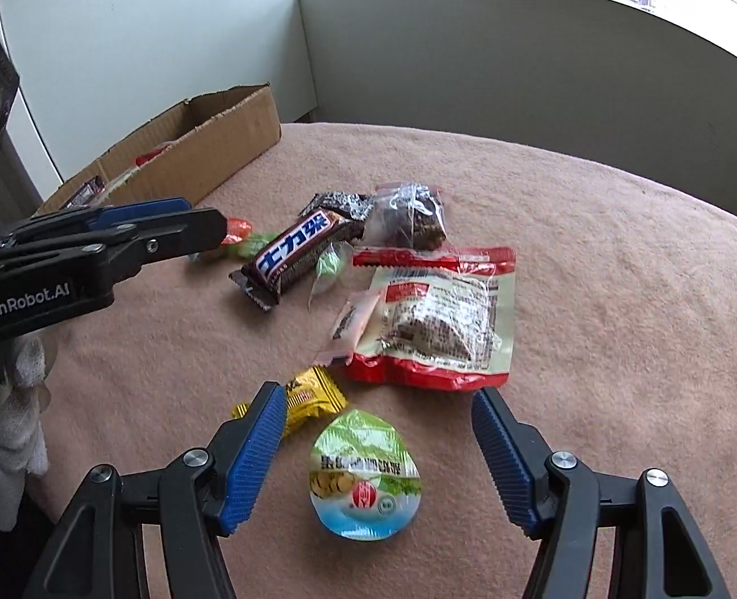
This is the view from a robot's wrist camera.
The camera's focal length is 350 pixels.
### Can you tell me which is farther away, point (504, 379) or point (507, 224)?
point (507, 224)

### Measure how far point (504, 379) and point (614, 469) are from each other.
6.6 cm

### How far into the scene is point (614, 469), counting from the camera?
10.3 cm

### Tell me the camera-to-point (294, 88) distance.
67.2 cm

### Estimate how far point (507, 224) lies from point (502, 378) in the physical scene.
12.1 cm

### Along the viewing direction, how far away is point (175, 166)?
22.9 cm

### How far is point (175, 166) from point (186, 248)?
15.2 cm

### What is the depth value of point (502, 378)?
12.2 cm

